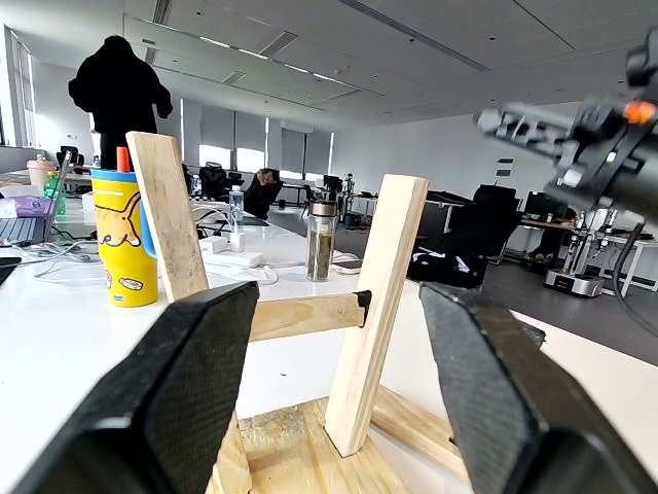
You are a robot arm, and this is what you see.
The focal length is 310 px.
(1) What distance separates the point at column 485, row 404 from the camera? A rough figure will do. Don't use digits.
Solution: six centimetres
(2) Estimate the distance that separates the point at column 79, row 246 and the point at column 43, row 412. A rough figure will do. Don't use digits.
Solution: sixty-six centimetres
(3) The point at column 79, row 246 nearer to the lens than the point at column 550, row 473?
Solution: nope
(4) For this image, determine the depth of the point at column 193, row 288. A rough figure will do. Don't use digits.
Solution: sixteen centimetres
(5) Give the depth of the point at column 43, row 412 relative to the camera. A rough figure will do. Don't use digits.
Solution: twenty-seven centimetres
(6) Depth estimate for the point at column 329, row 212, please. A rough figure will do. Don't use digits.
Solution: sixty-six centimetres
